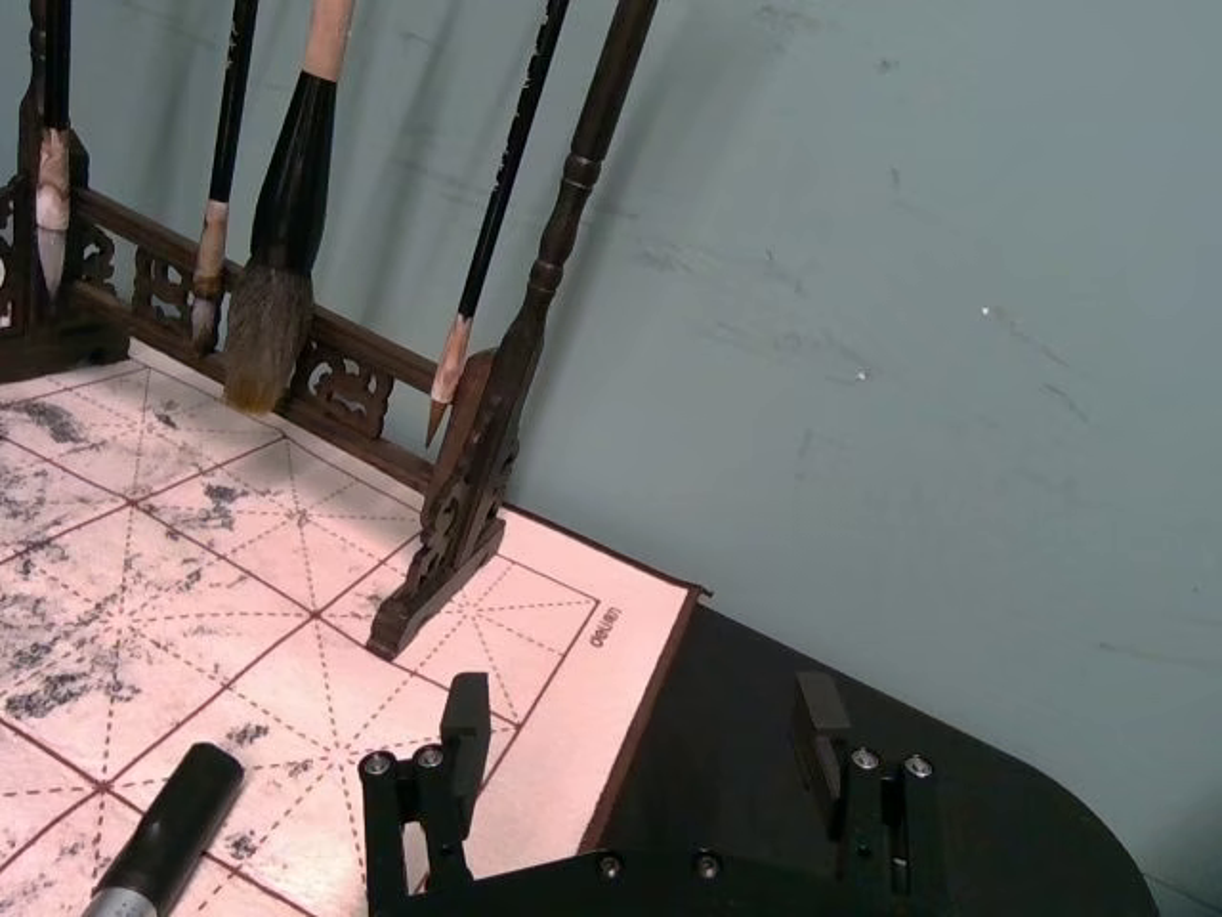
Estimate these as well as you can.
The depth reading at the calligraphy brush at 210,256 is 0.315 metres.
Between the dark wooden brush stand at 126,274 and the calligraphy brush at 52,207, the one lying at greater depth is the dark wooden brush stand.
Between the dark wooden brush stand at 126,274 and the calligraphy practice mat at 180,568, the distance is 0.226 metres.
